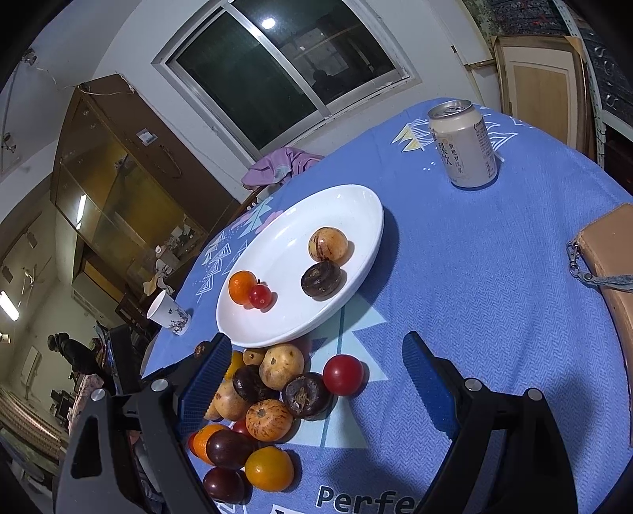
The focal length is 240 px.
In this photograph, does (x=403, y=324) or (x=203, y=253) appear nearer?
(x=403, y=324)

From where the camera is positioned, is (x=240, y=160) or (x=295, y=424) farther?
(x=240, y=160)

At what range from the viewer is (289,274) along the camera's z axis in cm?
32.0

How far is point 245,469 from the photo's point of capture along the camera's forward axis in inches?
5.19

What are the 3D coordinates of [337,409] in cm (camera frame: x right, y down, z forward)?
(1.5, 10.9, 16.7)

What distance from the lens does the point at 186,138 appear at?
1246mm

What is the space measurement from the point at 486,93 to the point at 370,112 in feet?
2.40

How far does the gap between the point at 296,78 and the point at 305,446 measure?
5.067 feet

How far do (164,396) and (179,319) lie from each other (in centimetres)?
44.9

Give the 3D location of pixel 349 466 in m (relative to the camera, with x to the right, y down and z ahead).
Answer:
(0.022, 0.137, 0.128)

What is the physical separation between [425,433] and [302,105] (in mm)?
1579

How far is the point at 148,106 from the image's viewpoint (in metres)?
1.03

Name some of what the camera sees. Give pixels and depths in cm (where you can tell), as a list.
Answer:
- plate (356, 206): 31.0 cm
- drink can (463, 144): 18.7 cm
- tan pouch (609, 257)

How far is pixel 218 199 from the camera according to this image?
4.681ft

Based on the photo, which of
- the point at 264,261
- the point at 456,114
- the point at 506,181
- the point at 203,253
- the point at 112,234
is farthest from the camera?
the point at 112,234

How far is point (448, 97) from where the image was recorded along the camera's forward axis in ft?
3.12

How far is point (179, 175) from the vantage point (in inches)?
46.36

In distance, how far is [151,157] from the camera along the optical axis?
1016mm
